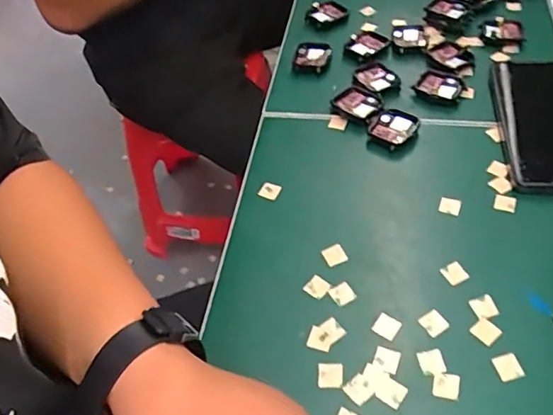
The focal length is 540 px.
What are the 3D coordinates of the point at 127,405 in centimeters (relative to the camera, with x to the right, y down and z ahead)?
(-7.2, 9.6, 26.7)

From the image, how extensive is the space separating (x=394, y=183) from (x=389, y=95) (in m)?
0.108

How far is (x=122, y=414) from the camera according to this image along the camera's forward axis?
26.7cm

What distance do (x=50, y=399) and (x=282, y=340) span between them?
0.143m

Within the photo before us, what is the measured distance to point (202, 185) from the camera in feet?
4.823

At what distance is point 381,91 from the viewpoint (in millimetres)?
520

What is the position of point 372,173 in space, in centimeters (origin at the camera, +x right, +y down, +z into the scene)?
(8.4, -3.0, 46.5)

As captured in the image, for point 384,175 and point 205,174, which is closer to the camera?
point 384,175

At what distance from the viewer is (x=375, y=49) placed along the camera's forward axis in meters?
0.568

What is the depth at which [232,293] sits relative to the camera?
390 mm

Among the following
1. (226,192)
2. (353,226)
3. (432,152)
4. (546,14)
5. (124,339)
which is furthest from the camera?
(226,192)

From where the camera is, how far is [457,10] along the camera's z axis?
1.930 ft

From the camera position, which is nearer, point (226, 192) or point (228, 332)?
point (228, 332)

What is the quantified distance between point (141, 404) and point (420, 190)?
281 mm

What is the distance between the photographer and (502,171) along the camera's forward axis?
17.48 inches

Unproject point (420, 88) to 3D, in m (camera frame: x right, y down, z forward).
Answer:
(0.140, -0.116, 0.515)

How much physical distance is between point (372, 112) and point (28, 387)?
0.357 meters

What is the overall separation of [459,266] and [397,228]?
0.191ft

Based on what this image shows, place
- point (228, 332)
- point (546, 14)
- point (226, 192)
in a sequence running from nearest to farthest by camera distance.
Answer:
point (228, 332) → point (546, 14) → point (226, 192)

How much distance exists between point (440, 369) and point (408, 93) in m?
0.279

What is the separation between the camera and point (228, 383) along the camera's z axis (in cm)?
26.9

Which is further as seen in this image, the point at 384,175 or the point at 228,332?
the point at 384,175

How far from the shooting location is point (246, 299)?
38.6 cm
